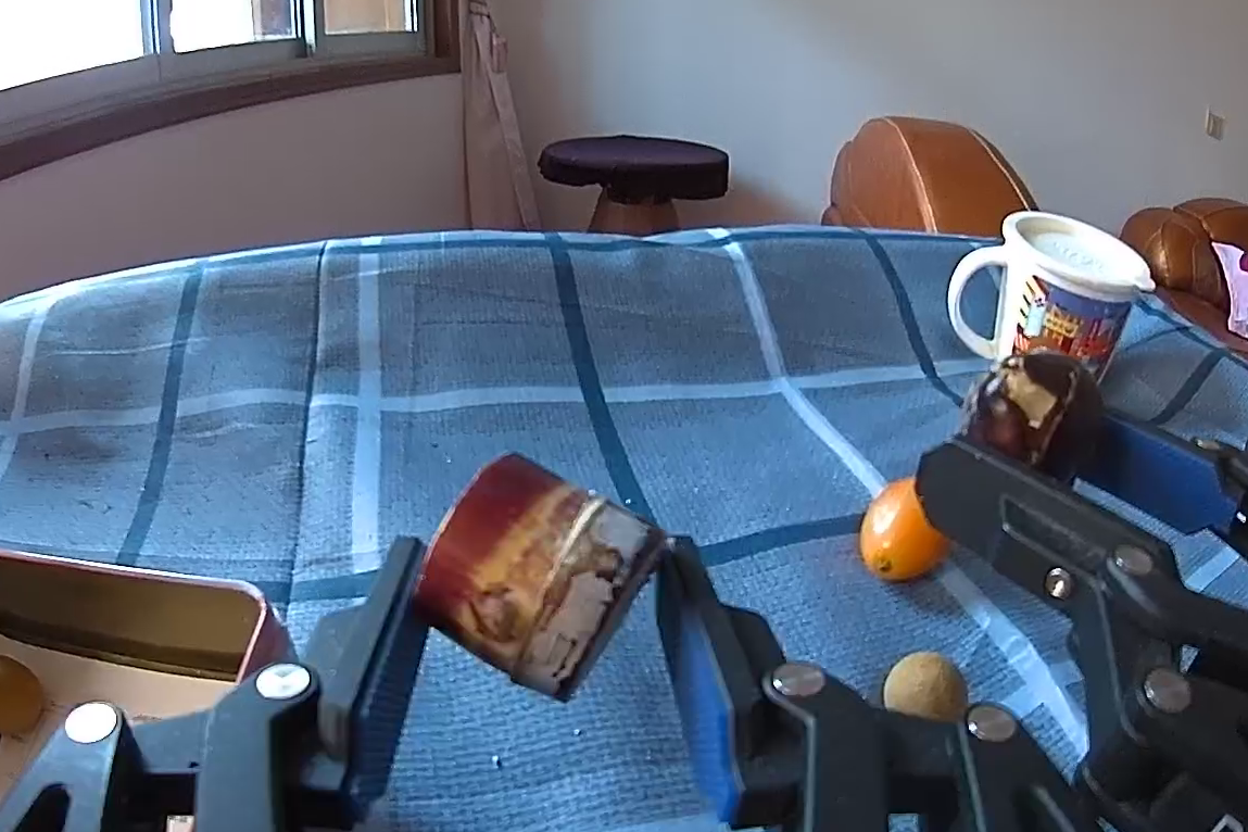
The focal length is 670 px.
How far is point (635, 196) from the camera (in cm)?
194.9
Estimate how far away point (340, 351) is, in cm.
31.8
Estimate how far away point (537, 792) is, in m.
0.148
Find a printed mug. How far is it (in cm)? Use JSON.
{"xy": [1070, 282], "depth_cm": 26.2}
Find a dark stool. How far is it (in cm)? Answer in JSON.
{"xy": [642, 174], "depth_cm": 188.4}
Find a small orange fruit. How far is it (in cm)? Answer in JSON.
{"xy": [900, 546], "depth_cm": 20.2}
